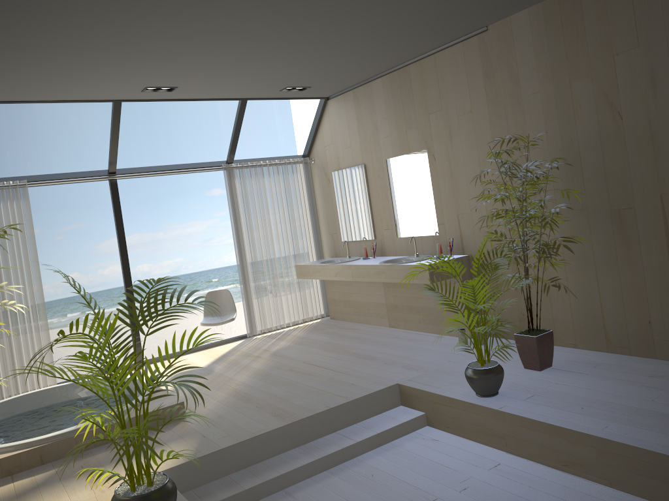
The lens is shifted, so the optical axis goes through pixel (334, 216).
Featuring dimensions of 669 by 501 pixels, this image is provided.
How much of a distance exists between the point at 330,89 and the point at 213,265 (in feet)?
36.9

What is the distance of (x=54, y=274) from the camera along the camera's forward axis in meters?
15.2

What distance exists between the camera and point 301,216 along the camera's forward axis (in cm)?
738

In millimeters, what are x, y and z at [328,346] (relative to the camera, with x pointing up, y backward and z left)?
(-1342, -5920, 64)

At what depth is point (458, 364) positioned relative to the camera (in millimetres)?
4668

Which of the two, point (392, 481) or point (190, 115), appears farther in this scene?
point (190, 115)

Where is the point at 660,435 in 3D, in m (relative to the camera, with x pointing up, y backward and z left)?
(-1.12, -2.95, -1.66)

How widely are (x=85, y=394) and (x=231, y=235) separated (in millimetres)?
11925

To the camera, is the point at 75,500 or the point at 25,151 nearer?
the point at 75,500

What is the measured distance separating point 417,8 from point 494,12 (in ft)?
2.54

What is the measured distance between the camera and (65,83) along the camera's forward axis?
15.9 feet

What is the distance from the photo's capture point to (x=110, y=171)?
20.4 feet

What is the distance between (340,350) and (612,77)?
133 inches

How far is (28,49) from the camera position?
3924 millimetres

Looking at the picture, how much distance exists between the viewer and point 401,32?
15.7ft

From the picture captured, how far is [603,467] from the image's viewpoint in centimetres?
304

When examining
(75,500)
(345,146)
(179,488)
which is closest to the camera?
(75,500)

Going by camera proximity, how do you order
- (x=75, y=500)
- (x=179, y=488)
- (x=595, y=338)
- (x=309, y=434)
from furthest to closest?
(x=595, y=338) → (x=309, y=434) → (x=179, y=488) → (x=75, y=500)

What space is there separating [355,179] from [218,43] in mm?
2794

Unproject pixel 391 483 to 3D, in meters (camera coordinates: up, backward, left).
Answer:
(-1.58, -3.40, -0.34)

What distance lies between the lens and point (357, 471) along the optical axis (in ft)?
11.8

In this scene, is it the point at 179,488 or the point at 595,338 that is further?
the point at 595,338

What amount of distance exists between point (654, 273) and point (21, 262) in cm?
548
